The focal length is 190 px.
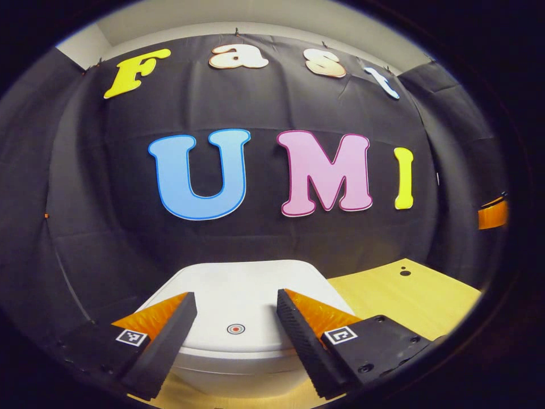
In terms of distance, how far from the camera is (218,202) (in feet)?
1.787

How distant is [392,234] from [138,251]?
106.7cm

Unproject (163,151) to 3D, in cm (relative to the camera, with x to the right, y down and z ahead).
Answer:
(-34.1, -19.8, 48.2)

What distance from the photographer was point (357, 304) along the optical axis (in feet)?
1.558

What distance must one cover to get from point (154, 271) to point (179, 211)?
333 mm

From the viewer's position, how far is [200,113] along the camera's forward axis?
49.3cm

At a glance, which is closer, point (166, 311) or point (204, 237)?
point (166, 311)

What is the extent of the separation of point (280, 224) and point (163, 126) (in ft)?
1.801

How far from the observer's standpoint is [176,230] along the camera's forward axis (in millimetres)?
550

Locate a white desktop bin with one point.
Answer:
[239,295]

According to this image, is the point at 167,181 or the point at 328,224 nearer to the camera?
the point at 167,181

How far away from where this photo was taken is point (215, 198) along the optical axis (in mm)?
540

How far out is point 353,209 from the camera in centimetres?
62.5

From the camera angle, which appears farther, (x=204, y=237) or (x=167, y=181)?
(x=204, y=237)

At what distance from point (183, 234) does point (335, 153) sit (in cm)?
61.6

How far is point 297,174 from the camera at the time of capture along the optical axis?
576 millimetres

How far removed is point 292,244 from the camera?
0.626 m

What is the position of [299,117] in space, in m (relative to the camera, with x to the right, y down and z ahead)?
(0.105, -0.330, 0.549)
